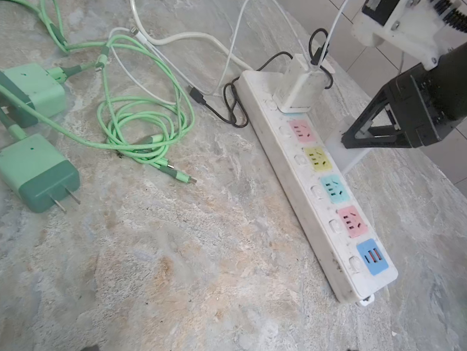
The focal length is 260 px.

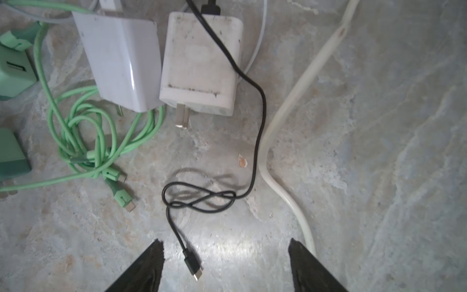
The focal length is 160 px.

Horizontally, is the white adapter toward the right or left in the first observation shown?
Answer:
Right.
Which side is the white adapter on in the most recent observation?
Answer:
Left.
